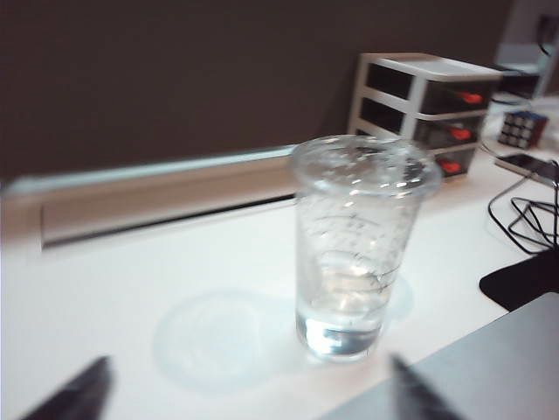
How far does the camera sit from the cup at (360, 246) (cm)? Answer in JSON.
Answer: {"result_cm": 23.6}
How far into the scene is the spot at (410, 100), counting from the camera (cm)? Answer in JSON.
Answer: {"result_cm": 52.3}
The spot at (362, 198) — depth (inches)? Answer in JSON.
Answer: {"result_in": 8.6}
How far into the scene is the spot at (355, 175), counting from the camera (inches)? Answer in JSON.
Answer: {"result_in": 9.1}
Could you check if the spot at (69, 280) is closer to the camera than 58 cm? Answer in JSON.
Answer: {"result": true}
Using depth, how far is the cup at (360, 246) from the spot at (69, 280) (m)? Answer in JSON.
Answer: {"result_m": 0.268}
